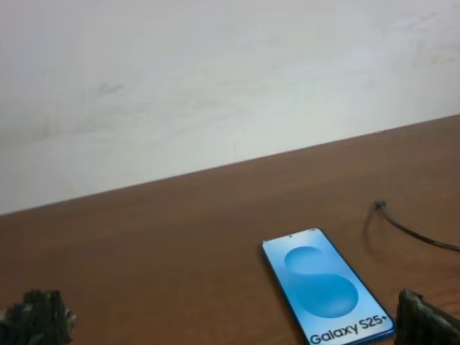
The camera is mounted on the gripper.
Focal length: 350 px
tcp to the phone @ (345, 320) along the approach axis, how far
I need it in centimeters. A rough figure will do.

15 cm

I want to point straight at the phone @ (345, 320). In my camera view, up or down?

down

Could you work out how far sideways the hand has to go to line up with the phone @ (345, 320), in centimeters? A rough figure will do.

right: 9 cm

